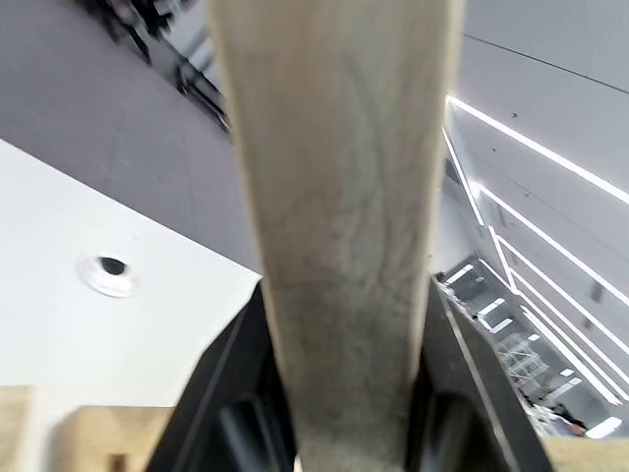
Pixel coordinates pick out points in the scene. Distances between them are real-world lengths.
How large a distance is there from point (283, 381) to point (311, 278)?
2.2cm

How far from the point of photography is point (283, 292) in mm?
53

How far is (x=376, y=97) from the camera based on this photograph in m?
0.041

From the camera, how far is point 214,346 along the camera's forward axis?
0.199ft

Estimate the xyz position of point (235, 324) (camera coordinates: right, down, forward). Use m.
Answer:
(-0.019, 0.015, 0.063)

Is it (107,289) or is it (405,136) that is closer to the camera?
(405,136)

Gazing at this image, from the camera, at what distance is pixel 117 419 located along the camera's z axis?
9.79 inches

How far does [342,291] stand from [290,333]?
0.50 inches

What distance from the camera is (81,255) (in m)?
0.340

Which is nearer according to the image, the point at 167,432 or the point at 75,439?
the point at 167,432

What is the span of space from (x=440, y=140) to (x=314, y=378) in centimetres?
4.7

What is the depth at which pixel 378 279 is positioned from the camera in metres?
0.051

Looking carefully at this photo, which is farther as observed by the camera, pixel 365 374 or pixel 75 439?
pixel 75 439

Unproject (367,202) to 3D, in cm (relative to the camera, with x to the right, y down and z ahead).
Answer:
(0.7, -0.8, 4.7)

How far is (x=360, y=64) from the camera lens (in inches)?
1.56

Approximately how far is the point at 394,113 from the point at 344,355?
0.041 metres

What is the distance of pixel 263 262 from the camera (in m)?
0.052
